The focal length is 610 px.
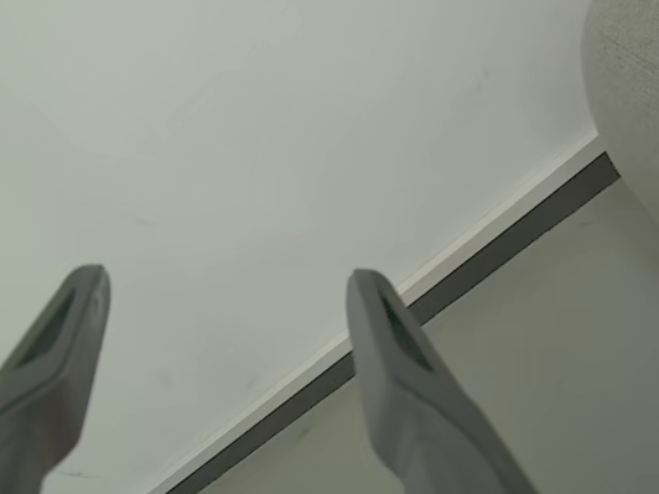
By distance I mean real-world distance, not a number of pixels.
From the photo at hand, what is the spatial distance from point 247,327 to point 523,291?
0.347 metres

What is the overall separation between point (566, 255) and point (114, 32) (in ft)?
1.835

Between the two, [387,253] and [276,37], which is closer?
[276,37]

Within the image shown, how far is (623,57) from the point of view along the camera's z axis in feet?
1.189

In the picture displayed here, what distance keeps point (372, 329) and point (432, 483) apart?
26 millimetres

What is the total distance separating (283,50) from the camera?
0.609m

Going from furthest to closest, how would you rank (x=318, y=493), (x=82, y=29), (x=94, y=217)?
(x=318, y=493) → (x=94, y=217) → (x=82, y=29)

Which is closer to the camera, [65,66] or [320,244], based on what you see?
[65,66]

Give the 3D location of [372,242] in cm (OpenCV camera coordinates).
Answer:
(4.7, -0.6, 75.3)

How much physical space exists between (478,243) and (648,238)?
173 millimetres

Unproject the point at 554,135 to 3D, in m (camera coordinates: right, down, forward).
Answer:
(0.243, -0.124, 0.707)

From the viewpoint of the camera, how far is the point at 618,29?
368 mm

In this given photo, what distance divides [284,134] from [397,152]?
129 mm

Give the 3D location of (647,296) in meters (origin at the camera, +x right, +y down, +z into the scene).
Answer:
(0.309, 0.049, 0.643)

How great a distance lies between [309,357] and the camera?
847 mm

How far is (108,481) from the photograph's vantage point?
3.116 feet

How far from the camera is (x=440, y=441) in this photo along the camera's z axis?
0.077 meters

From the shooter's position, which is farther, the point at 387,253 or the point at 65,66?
the point at 387,253

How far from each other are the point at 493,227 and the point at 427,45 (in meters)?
0.237

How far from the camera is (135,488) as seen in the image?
0.967 meters

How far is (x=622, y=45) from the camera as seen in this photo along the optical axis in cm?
36.2

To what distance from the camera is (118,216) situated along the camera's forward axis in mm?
685

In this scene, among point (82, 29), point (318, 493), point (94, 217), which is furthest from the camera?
point (318, 493)
